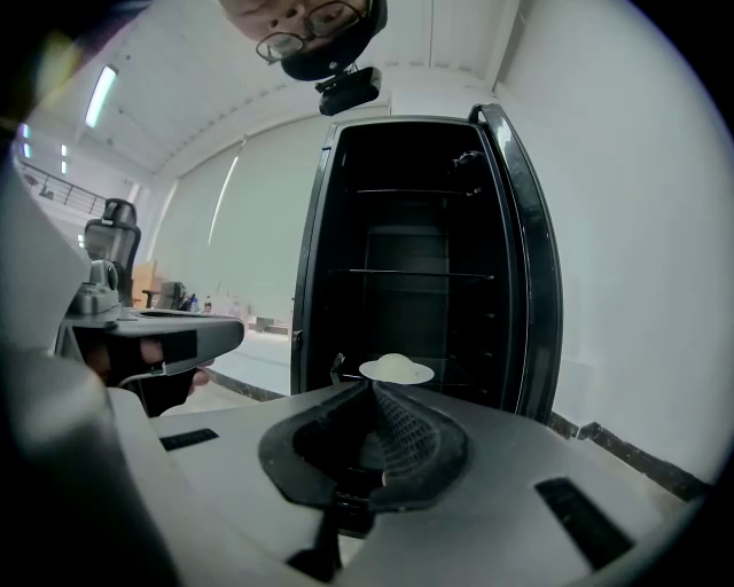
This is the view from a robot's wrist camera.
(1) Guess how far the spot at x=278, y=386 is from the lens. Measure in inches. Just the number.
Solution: 36.7
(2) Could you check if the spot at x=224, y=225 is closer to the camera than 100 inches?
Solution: yes
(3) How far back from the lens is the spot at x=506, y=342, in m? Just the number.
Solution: 0.228
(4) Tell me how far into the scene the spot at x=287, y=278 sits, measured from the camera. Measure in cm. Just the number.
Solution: 120.6
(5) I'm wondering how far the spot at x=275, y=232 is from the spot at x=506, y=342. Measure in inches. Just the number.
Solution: 60.7
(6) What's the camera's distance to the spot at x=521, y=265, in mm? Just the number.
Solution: 219
